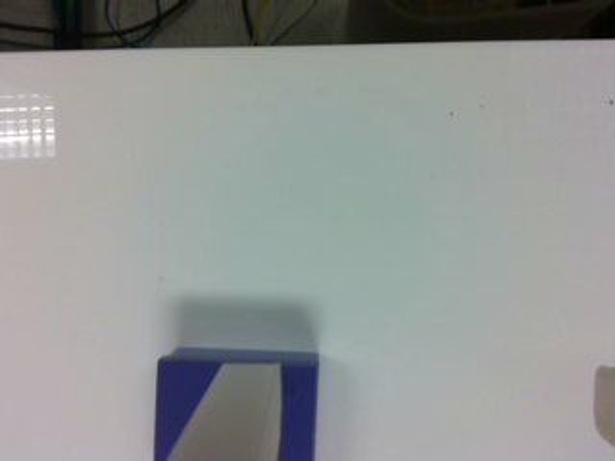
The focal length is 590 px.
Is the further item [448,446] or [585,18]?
[585,18]

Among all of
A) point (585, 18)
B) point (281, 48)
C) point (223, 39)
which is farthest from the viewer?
point (223, 39)

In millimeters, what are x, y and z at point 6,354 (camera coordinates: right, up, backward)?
(-165, -68, -325)

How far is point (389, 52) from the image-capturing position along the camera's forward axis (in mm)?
316

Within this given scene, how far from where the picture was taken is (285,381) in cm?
29.7

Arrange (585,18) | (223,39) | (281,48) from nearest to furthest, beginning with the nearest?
(281,48) → (585,18) → (223,39)

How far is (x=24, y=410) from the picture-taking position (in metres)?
0.326

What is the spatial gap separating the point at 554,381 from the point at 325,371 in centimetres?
12.4

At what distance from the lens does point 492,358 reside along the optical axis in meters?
0.323

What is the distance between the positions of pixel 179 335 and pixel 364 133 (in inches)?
5.87

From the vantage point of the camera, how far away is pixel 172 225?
0.321 m

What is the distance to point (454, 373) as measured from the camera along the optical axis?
0.324 m

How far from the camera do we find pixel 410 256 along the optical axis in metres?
0.320

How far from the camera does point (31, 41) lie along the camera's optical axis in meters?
1.256

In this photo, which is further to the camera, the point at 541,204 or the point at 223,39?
the point at 223,39

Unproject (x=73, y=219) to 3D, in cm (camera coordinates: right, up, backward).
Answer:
(-12.7, 0.5, -32.1)

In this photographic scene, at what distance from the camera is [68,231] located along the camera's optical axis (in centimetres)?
32.1

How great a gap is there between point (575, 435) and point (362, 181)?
181 millimetres

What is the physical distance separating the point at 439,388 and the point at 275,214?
0.430ft

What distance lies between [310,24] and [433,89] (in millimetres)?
1020

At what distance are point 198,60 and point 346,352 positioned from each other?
0.177 metres

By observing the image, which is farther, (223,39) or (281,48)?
(223,39)

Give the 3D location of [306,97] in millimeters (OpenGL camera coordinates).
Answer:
(-1, 71, -317)
